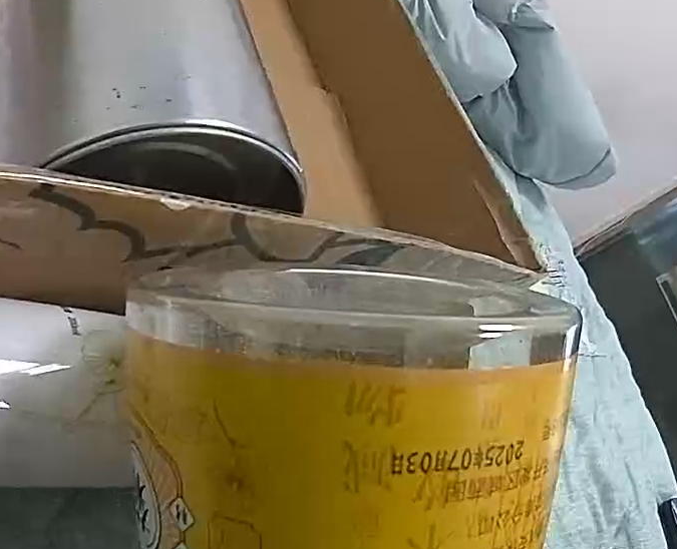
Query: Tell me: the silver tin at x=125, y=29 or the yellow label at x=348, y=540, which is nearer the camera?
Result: The yellow label.
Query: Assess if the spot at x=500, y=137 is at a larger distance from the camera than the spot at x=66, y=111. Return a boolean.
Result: True
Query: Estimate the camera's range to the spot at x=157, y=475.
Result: 0.087 m.
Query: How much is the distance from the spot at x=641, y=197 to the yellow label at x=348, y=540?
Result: 2.629 m.
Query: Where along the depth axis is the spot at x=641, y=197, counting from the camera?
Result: 2.356 m.
